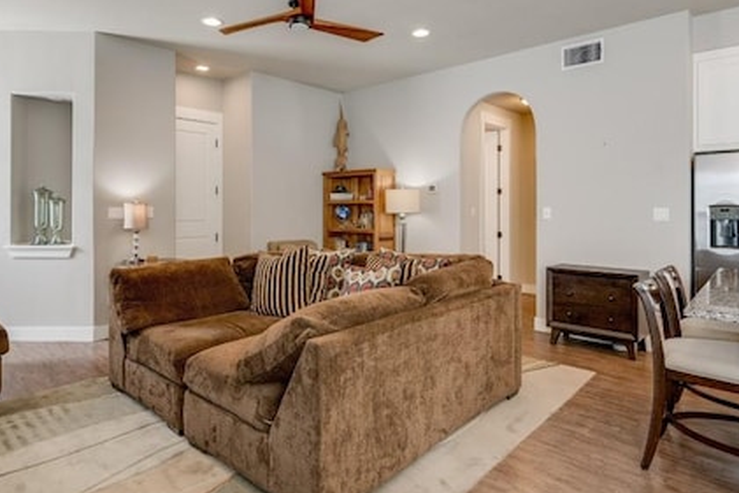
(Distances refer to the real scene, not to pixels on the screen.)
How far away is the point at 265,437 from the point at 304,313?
0.58 m

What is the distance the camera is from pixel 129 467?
2.35 m

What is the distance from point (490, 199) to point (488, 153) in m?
0.67

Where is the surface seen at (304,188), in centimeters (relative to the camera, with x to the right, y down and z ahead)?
(-89, -81, 627)

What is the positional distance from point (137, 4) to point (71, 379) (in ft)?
9.65

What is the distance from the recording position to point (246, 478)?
224cm

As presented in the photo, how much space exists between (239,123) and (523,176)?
167 inches

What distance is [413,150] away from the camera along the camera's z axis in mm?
5918

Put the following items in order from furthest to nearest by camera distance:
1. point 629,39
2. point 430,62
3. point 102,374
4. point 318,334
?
point 430,62 > point 629,39 > point 102,374 > point 318,334

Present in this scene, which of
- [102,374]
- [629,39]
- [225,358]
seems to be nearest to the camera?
[225,358]

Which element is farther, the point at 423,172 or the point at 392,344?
the point at 423,172

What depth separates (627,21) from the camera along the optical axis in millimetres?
4143

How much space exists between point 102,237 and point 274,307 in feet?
7.63

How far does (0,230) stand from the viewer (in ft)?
14.2

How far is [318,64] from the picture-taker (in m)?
5.23

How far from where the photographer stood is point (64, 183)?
4.93 m

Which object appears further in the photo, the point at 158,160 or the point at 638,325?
the point at 158,160

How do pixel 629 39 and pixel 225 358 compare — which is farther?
pixel 629 39

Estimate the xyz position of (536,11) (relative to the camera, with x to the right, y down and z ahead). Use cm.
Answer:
(141, -201, 386)

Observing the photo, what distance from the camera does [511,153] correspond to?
22.8 ft

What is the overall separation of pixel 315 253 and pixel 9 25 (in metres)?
3.65

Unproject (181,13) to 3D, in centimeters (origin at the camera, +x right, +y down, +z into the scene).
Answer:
(-160, -199, 374)

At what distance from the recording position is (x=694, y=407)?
10.5 ft
